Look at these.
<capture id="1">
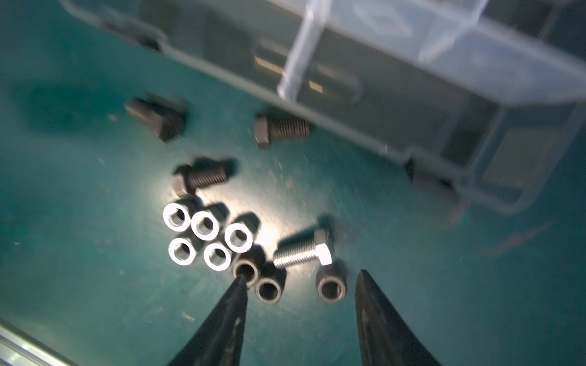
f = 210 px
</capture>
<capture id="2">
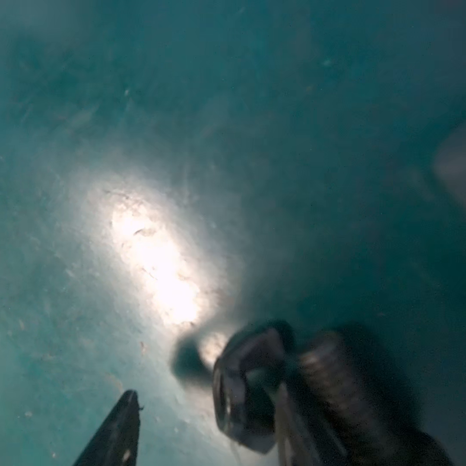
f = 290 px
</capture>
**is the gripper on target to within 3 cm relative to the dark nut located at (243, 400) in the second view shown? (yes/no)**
yes

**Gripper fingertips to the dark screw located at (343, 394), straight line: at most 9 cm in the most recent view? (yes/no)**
yes

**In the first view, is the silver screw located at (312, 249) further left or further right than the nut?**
right

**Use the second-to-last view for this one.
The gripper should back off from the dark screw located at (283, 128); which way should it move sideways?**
right

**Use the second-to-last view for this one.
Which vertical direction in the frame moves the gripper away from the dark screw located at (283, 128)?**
down

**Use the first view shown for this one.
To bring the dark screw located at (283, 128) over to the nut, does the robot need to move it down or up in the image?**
down

